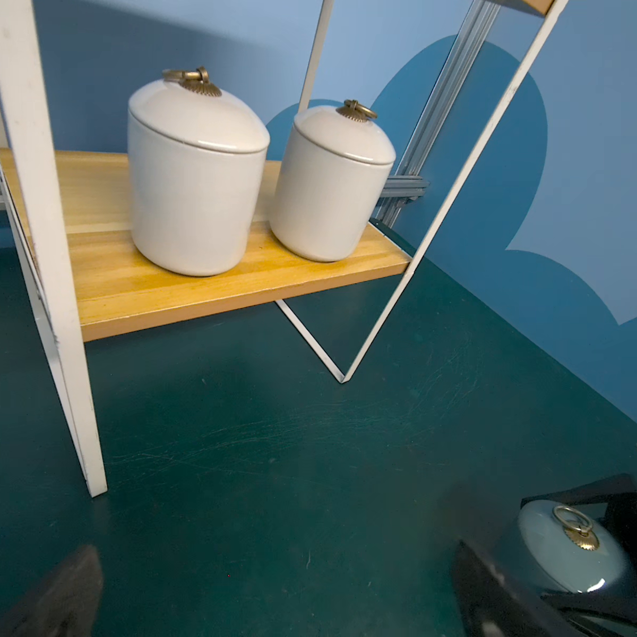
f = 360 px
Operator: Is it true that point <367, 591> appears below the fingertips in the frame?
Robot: Yes.
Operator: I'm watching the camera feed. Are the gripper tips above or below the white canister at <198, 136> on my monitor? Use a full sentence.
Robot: In the image, the gripper tips are below the white canister at <198, 136>.
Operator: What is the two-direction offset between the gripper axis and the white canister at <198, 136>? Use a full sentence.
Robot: The planar move that aligns the end effector with the white canister at <198, 136> is 3.6 centimeters left and 9.5 centimeters up.
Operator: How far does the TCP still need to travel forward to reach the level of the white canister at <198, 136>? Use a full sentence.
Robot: For the fingertips to be even with the white canister at <198, 136>, the arm must advance 12.8 centimeters.
